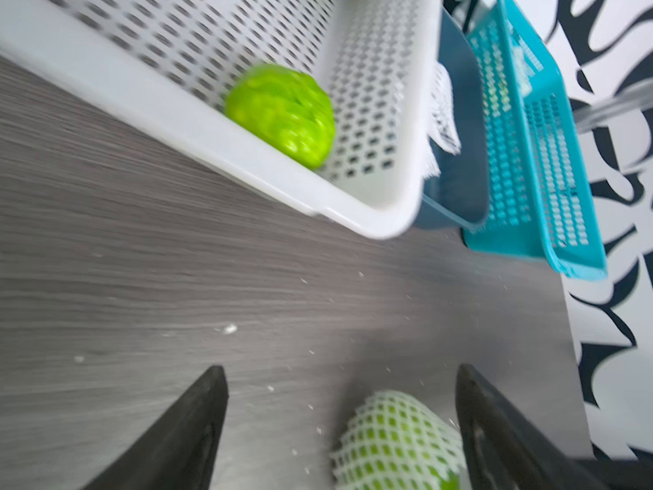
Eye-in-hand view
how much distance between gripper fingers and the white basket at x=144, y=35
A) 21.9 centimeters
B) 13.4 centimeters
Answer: A)
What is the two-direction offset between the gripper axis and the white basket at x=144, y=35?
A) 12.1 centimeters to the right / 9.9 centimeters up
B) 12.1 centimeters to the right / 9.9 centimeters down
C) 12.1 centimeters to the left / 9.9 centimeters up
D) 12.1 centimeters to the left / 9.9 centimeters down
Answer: C)
